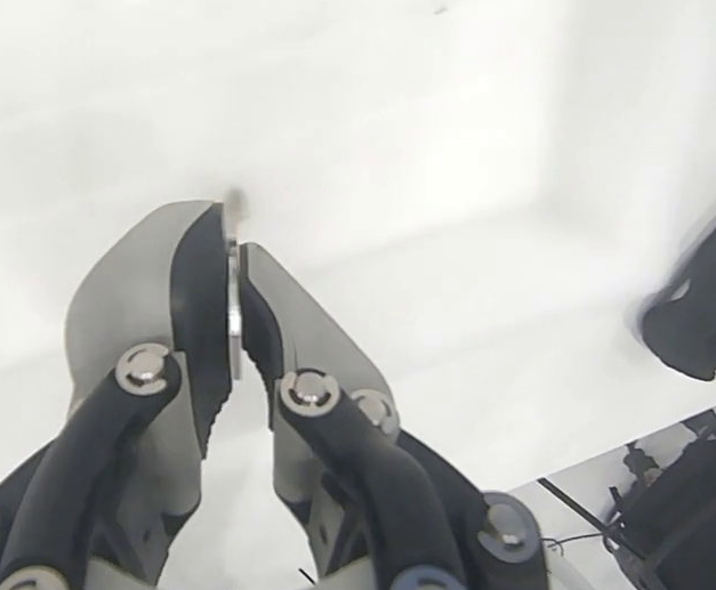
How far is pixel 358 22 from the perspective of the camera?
0.474 ft

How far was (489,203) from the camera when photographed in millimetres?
210

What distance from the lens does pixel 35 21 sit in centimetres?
10.7

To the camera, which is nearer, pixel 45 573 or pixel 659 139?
pixel 45 573

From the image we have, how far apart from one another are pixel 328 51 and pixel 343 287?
8.7 cm

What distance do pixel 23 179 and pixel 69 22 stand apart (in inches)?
1.69

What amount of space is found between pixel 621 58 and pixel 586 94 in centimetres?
1.5

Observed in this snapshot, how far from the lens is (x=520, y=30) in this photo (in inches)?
6.65

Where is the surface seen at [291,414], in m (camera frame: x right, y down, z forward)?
(-0.010, 0.018, 0.083)

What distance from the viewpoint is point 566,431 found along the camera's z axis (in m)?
0.359

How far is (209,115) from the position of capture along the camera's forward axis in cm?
14.1

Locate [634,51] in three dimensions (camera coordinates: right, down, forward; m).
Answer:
(0.091, -0.081, 0.194)

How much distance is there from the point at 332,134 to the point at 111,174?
2.61 inches

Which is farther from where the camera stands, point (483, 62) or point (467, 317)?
point (467, 317)

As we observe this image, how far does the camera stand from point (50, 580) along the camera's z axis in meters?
0.058

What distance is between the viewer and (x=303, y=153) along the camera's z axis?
0.162 m

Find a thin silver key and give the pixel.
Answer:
(233,289)

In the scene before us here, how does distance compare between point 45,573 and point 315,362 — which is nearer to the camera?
point 45,573
